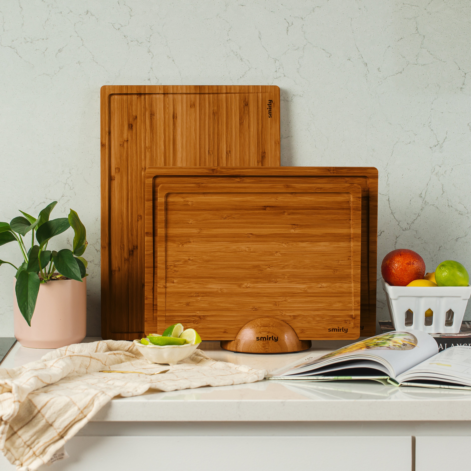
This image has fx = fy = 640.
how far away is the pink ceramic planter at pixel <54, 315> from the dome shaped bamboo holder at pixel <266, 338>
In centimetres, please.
It comes to 35.5 cm.
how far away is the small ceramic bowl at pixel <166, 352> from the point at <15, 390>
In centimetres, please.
It comes to 22.5 cm.
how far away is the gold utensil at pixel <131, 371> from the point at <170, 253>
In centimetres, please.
It comes to 20.7 cm.
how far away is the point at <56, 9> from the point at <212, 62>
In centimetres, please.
It comes to 30.9 cm.
